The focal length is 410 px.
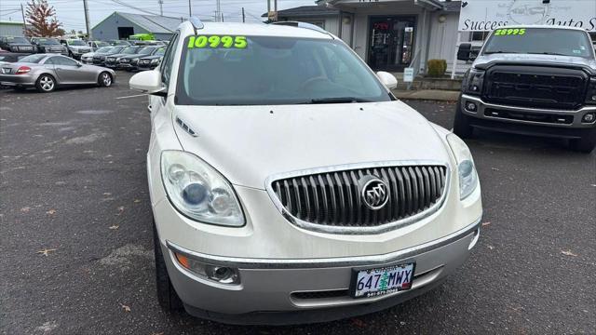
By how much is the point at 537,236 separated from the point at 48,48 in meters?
33.8

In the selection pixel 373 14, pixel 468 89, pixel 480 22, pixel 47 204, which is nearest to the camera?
pixel 47 204

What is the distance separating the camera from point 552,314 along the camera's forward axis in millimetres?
2605

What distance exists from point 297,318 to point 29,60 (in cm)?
1621

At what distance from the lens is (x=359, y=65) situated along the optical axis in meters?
3.57

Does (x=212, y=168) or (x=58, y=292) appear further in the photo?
(x=58, y=292)

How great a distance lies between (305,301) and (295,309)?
6cm

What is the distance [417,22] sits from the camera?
16.7 m

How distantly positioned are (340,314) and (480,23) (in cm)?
1341

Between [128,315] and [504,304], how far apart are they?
239 centimetres

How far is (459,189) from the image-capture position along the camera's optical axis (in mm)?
2299

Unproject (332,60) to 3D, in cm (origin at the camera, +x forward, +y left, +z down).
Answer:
(356, -30, -92)

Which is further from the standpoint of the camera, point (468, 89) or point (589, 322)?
point (468, 89)

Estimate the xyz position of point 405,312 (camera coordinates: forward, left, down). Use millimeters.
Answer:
(2615, -678, 913)

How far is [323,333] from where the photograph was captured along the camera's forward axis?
2.42 metres

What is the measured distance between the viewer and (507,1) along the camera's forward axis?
41.4 feet

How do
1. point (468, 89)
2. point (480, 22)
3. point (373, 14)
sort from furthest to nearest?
point (373, 14) > point (480, 22) > point (468, 89)

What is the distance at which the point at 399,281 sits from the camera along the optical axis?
204 centimetres

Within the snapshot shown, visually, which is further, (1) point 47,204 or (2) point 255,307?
(1) point 47,204

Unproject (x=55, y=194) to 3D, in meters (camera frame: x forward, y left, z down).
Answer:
(4.54, 2.65, 0.30)

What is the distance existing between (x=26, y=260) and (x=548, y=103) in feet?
21.3

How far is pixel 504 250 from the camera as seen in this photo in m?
3.40

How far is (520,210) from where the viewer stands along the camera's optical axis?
4.23 m
